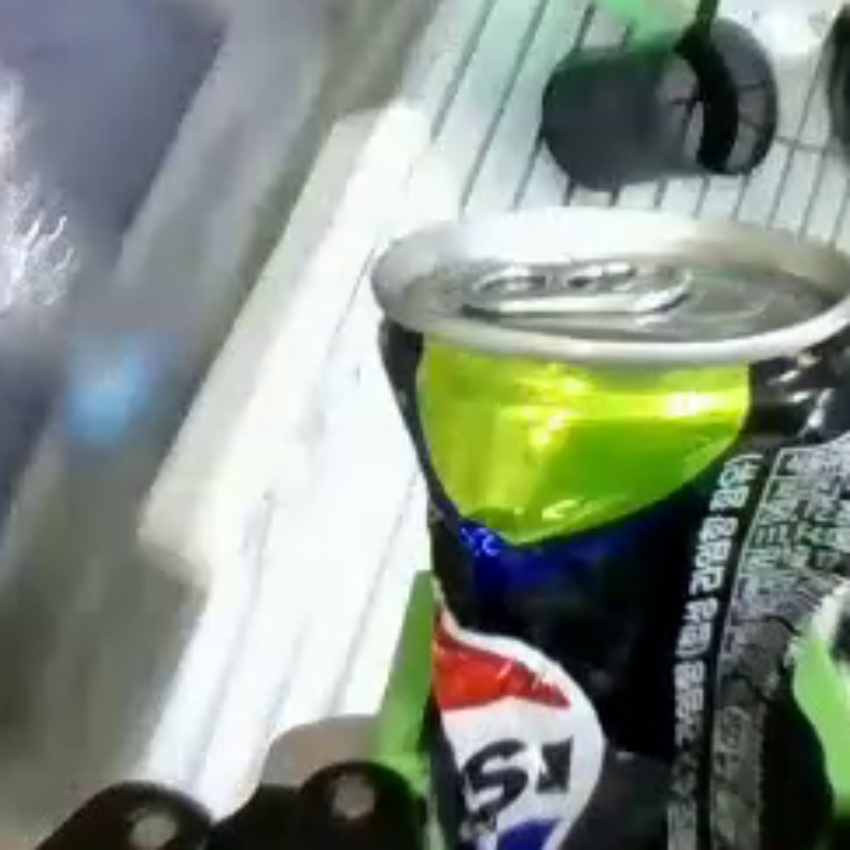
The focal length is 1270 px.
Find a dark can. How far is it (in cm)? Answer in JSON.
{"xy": [627, 386], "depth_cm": 10.8}
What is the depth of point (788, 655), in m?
0.119
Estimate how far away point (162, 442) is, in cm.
38.1
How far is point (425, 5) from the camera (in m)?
0.363
